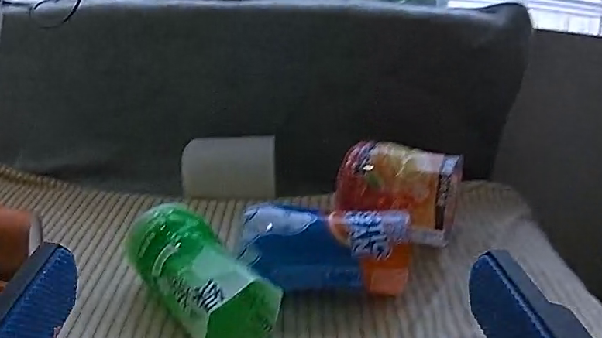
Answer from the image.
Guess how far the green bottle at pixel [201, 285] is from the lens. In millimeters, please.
About 279 millimeters.

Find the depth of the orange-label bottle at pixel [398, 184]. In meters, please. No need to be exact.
Close to 0.38 meters.

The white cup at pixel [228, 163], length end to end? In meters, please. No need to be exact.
Looks like 0.10 meters.

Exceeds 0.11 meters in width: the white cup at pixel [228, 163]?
No

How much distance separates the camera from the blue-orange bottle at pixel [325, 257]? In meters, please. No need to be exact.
Maybe 0.32 meters.

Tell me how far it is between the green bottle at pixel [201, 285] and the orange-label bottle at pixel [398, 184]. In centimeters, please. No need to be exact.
Around 18 centimeters.

